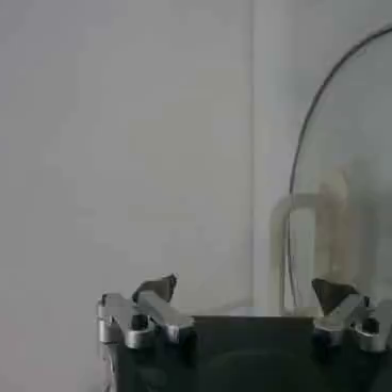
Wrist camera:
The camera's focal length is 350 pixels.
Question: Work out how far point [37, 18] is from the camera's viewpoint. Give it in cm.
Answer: about 49.5 cm

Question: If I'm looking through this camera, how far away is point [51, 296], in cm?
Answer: about 54.1 cm

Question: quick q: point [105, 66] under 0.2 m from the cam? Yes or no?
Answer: no

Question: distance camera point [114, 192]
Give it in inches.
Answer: about 20.8 in

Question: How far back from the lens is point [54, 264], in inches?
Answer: about 21.1 in

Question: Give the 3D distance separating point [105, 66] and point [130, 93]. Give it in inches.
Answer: about 1.9 in

